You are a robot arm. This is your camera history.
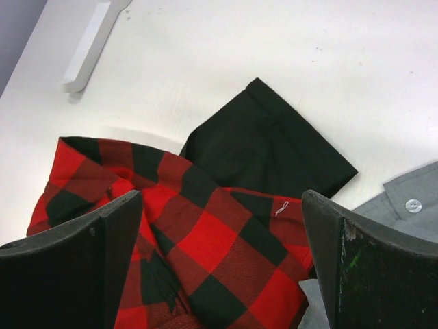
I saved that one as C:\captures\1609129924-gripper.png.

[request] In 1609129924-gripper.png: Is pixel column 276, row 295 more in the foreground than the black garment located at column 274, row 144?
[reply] yes
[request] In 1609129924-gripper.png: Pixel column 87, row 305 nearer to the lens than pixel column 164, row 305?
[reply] yes
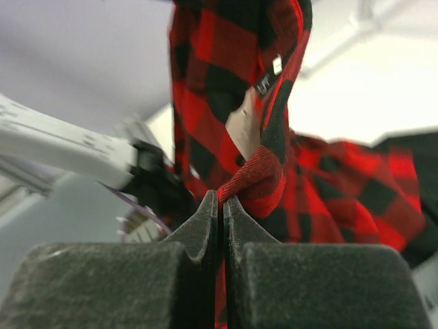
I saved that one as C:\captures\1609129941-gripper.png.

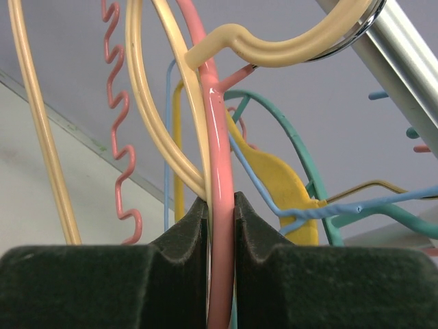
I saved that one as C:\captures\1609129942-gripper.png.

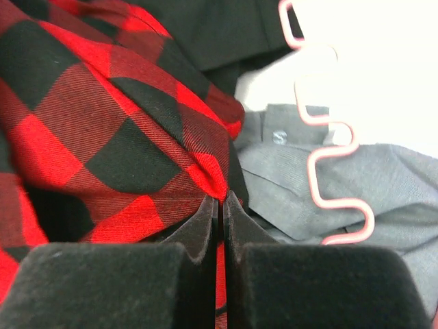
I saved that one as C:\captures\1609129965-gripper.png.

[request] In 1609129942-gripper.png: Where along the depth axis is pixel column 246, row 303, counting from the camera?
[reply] That's 6.4 cm.
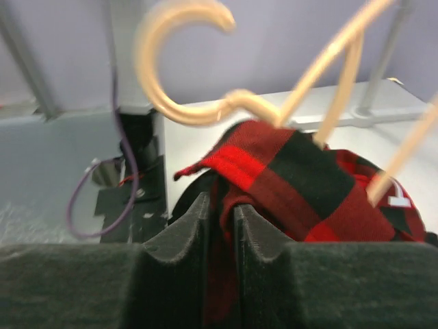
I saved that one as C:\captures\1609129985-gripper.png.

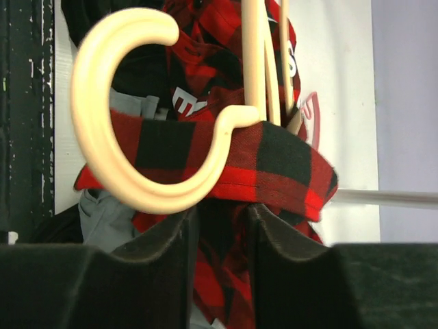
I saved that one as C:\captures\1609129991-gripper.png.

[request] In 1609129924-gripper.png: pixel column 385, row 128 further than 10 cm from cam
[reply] yes
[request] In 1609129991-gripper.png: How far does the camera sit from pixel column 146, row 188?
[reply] I'd say 9.1 cm.
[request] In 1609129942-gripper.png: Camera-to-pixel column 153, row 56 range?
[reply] Estimated at 46.7 cm.
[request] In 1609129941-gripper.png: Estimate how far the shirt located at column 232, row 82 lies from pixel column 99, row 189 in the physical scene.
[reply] 50.3 cm or so.
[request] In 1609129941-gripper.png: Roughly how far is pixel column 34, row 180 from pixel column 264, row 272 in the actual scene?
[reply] Best guess: 74.4 cm.
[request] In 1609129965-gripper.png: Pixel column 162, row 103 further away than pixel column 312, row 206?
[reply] no
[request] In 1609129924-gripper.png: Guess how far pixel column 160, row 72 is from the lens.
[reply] I'd estimate 37.4 cm.
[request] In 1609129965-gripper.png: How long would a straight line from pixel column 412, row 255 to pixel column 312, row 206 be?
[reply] ~6.3 cm
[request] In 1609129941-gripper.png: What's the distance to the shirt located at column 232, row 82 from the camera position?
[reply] About 23.0 cm from the camera.
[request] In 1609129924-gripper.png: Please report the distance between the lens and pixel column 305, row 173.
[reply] 25.3 cm from the camera.
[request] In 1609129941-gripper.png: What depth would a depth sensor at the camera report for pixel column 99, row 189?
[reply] I'd estimate 61.8 cm.
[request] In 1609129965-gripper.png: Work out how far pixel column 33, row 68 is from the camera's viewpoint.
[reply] The depth is 13.5 cm.
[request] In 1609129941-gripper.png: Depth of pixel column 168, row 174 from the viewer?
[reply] The depth is 44.6 cm.
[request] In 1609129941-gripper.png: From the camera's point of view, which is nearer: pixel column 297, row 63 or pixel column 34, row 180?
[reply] Pixel column 297, row 63 sits closer.
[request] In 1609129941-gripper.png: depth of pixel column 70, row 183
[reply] I'd estimate 66.2 cm.
